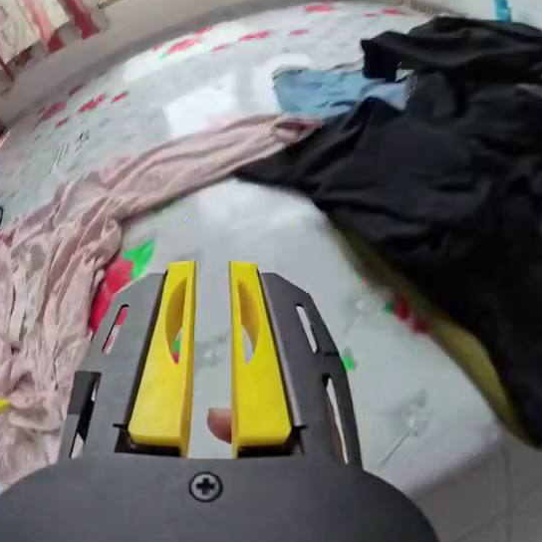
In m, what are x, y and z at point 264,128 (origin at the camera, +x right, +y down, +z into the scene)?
(-0.002, -0.311, 0.571)

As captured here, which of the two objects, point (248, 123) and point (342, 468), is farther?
point (248, 123)

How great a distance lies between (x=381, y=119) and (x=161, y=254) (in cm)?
44.2

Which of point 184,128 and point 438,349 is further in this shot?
point 184,128

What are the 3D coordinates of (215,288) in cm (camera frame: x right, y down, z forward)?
(-7.7, 2.5, 38.6)

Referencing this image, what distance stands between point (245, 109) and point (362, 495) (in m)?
0.747

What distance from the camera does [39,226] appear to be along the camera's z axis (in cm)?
51.6

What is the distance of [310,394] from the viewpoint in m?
0.071

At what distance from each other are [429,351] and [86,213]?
65.8 cm

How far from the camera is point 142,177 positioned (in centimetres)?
55.0

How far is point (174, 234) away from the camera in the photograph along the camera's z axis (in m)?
0.452

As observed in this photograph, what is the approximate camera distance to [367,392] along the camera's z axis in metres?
0.299

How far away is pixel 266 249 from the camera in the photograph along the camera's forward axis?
0.412m

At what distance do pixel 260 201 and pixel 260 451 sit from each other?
1.419 feet

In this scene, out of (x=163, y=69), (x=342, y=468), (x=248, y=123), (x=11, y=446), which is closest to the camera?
(x=342, y=468)

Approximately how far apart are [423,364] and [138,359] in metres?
0.336

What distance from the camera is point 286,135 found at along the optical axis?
0.541m

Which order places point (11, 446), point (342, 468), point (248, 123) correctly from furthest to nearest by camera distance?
point (248, 123) > point (11, 446) > point (342, 468)

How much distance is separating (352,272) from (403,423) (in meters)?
0.198

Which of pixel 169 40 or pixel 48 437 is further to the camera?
pixel 169 40

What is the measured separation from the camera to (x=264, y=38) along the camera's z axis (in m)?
0.921

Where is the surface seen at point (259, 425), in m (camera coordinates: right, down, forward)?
(-0.001, 0.037, 0.062)

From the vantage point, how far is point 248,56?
82.9cm
